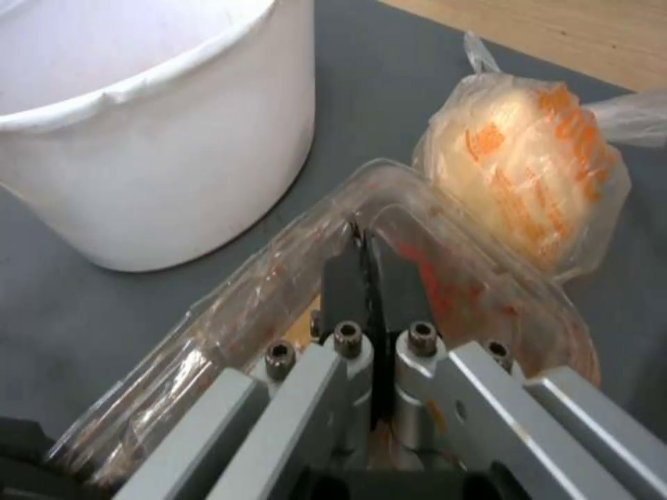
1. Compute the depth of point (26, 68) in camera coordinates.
Roughly 24.0 cm
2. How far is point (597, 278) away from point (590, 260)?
Roughly 1.0 cm
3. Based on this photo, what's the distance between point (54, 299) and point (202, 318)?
Roughly 10.9 cm
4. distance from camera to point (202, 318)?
Roughly 17.6 cm
